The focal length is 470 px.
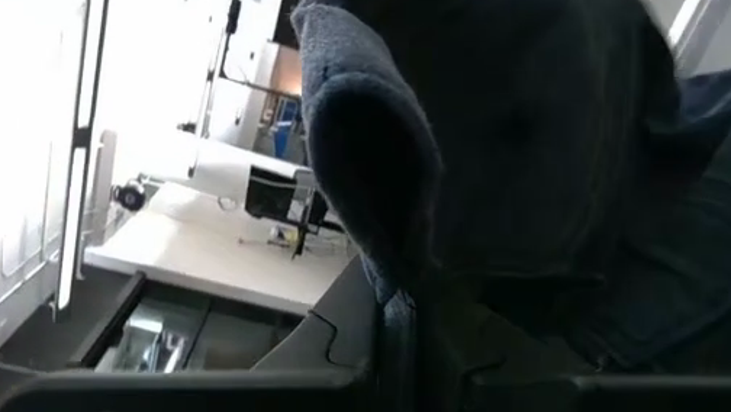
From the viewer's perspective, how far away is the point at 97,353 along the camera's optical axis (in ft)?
13.98

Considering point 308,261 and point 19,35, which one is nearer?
point 19,35

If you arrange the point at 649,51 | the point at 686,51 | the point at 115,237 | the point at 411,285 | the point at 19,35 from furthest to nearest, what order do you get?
the point at 115,237
the point at 19,35
the point at 686,51
the point at 649,51
the point at 411,285

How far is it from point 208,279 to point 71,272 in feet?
6.58

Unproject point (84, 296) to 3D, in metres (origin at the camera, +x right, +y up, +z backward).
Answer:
(-2.783, -0.898, -4.558)

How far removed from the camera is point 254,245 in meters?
5.36

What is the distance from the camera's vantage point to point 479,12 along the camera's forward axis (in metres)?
0.13

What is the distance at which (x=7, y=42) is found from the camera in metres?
2.88

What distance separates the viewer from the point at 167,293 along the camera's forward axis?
503.7cm

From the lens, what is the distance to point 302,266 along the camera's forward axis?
5.35 metres

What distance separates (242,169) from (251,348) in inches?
77.39

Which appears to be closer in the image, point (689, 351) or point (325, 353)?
point (325, 353)

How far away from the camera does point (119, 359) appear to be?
4358 mm

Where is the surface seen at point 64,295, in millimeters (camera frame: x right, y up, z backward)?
(-2060, -610, -3139)

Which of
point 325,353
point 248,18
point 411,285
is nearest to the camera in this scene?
point 325,353

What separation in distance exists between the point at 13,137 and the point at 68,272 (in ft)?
3.62

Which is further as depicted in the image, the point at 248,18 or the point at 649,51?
the point at 248,18

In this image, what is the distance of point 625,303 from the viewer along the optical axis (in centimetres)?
15.4

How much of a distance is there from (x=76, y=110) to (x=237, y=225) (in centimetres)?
302.9

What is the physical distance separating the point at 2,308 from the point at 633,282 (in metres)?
4.85

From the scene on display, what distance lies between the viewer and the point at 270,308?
518.7cm

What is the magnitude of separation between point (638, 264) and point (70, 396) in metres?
0.17

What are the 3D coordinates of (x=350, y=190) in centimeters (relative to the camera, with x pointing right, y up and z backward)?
(-0.3, 0.3, -8.4)
